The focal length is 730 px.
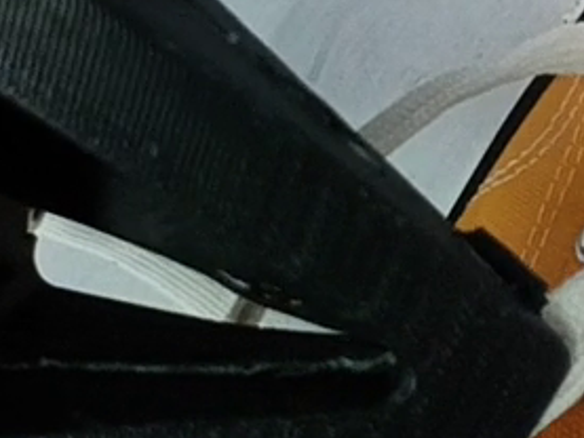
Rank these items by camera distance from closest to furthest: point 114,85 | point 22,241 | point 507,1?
1. point 114,85
2. point 22,241
3. point 507,1

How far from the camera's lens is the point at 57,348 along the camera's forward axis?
72 mm

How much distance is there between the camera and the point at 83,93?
4.8 cm

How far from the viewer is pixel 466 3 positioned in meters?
0.171

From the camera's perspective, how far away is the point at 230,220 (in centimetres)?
5.4

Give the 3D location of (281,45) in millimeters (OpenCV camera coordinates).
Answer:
(-3, -47, 194)

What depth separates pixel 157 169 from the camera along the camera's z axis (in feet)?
0.169

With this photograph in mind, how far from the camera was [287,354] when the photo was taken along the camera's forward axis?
2.69 inches

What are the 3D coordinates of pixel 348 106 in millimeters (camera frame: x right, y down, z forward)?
(14, -29, 182)

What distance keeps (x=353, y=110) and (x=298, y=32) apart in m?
0.029

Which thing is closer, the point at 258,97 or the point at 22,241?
the point at 258,97

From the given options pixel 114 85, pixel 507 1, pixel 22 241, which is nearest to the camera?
pixel 114 85

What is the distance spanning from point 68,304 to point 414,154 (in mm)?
109

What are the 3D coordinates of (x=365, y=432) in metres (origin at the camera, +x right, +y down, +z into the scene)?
(0.006, 0.019, 0.062)

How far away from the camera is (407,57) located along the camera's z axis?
0.176 metres

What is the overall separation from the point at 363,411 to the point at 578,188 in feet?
0.230

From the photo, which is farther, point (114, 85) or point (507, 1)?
point (507, 1)

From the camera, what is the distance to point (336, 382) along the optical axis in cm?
6.5

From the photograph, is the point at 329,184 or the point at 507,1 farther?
the point at 507,1

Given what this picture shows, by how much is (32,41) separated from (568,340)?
0.051 m

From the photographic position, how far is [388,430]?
6.2cm

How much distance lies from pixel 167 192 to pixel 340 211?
13mm
